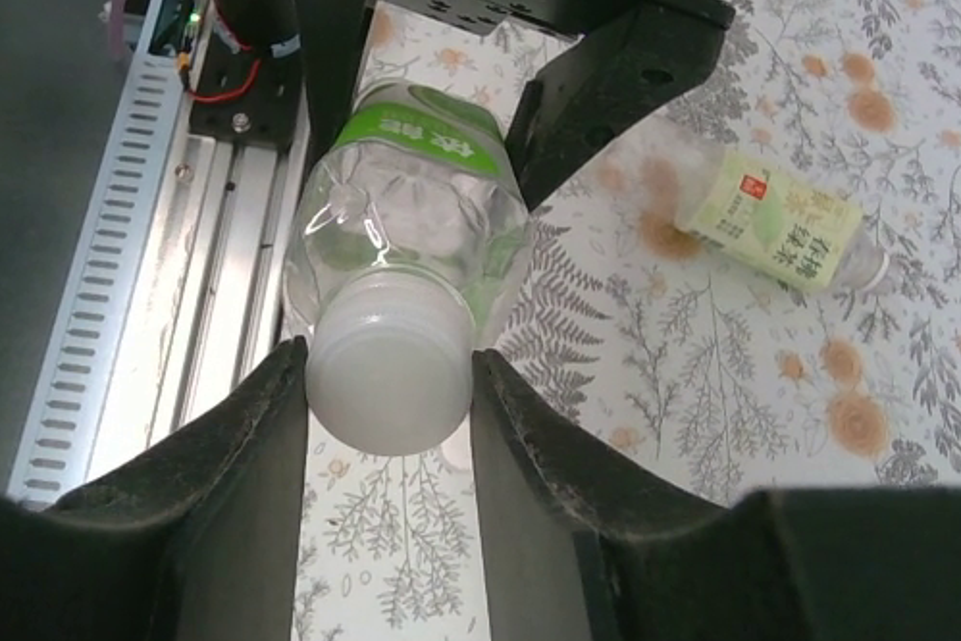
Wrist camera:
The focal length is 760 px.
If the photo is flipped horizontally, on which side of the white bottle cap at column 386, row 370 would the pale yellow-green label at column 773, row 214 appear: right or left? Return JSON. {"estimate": "left"}
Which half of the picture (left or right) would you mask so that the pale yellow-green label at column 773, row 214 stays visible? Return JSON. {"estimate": "left"}
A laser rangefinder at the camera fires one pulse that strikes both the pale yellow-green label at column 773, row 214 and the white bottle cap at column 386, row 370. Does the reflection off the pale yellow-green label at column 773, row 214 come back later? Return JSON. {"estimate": "yes"}
